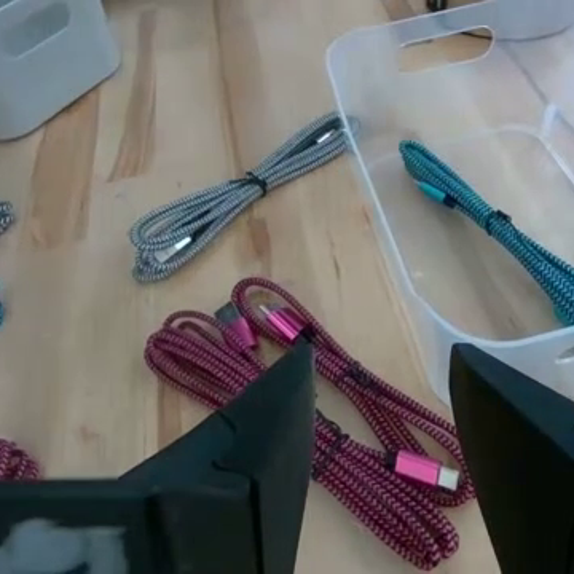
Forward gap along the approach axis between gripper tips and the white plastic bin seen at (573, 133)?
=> About 24.5 centimetres.
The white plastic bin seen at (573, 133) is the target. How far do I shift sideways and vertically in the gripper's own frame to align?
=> 13.3 centimetres to the right and 3.1 centimetres up.
